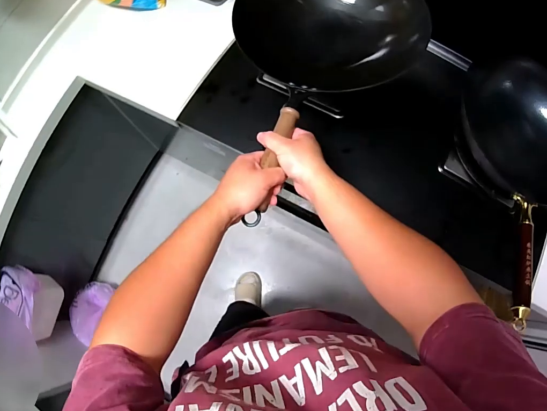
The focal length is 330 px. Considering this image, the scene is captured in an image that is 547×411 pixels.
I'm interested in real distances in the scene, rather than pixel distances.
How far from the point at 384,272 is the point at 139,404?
0.901 ft

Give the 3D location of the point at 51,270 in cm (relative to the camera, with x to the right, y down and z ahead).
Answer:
(-98.2, 27.0, 118.8)

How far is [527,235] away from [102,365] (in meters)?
0.590

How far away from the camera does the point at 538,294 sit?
54.0cm

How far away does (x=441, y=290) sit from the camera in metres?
0.300

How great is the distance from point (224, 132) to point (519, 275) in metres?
0.616

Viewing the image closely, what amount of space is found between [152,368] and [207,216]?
18.5cm

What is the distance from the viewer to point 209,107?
0.695 meters

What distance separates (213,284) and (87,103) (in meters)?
0.977

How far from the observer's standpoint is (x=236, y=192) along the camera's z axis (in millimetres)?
405

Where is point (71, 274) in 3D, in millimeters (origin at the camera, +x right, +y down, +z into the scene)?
(-881, 284, 1209)

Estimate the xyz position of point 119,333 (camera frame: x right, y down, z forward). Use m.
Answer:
(-0.159, 0.126, 0.290)

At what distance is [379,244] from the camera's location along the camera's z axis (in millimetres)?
337

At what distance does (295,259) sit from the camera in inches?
54.57

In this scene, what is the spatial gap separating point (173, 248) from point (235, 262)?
1087 mm

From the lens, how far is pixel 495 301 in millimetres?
625

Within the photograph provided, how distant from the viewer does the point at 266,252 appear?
4.647ft

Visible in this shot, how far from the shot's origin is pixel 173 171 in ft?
4.890
